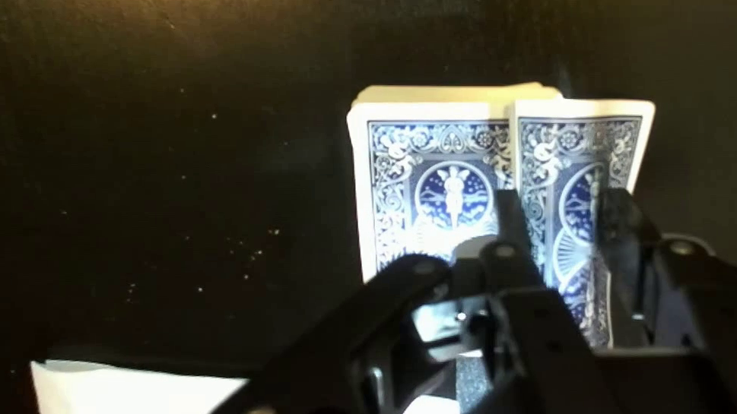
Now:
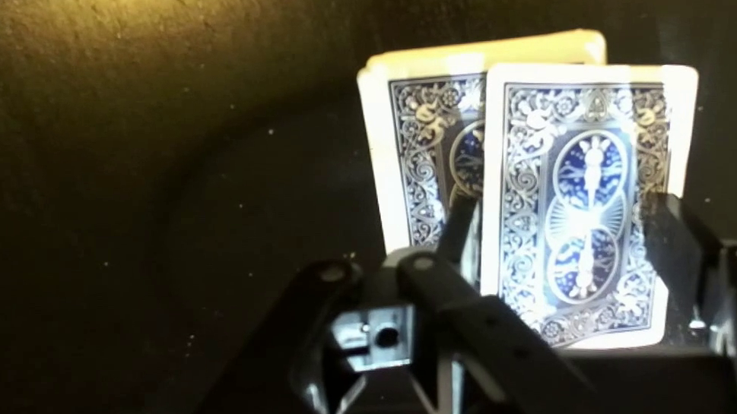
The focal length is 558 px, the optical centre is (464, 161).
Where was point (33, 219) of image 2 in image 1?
[6, 166]
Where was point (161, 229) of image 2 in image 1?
[113, 188]
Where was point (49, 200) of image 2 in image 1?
[20, 152]
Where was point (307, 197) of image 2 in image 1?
[240, 176]
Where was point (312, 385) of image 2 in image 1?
on the gripper
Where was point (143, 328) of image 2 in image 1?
[91, 272]
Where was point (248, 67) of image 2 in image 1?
[198, 59]
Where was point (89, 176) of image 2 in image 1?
[56, 136]
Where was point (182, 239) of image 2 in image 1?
[130, 200]
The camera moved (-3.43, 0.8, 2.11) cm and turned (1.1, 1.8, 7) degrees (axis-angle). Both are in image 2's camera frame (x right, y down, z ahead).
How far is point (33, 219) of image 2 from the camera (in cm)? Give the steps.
Match in image 1: (6, 166)
Lens distortion: small
Corrected for the turn = (6, 166) rotated by (-1.1, -1.8, -7) degrees = (-20, 235)
Shift in x = -20 - 33 = -53 px
Pixels from centre = -20 - 464 = -484 px
Depth = (focal length * move right - pixels from centre * move ahead) / shift = (558 * (-3.43) - (-484) * 2.11) / (-53) = (-1913.94 - (-1021.24)) / (-53) = -892.7 / (-53) = 16.8 cm
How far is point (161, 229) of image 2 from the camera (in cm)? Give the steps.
Match in image 1: (113, 188)
Lens distortion: small
Corrected for the turn = (113, 188) rotated by (-1.1, -1.8, -7) degrees = (94, 244)
Shift in x = 94 - 161 = -67 px
Pixels from centre = 94 - 464 = -370 px
Depth = (focal length * move right - pixels from centre * move ahead) / shift = (558 * (-3.43) - (-370) * 2.11) / (-67) = (-1913.94 - (-780.7)) / (-67) = -1133.24 / (-67) = 16.9 cm
